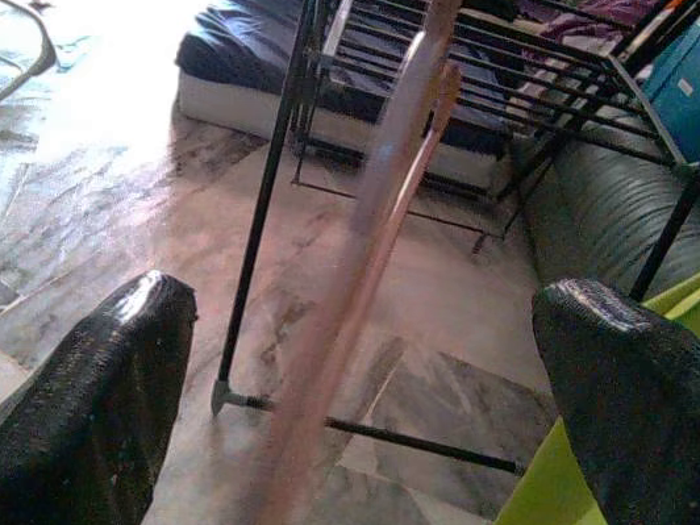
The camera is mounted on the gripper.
Pixel x=274, y=162 appears at a camera distance of six hundred ninety-five millimetres.
Pixel x=19, y=366 appears at a camera distance of eight hundred seven millimetres.
Pixel x=350, y=453 appears at a camera distance of eight hundred sixty-four millimetres.
Pixel x=419, y=333 appears at a camera distance of one thousand seventy-four millimetres.
Pixel x=291, y=279 appears at a camera distance of one thousand ninety millimetres.
Pixel x=19, y=182 appears at a camera distance of one thousand sixty-five millimetres.
The camera depth at pixel x=309, y=498 is seven hundred ninety-four millimetres.
